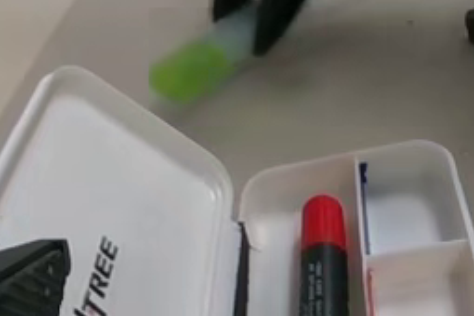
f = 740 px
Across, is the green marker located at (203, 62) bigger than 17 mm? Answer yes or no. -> Yes.
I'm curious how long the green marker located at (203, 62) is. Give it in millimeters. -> 60 mm.
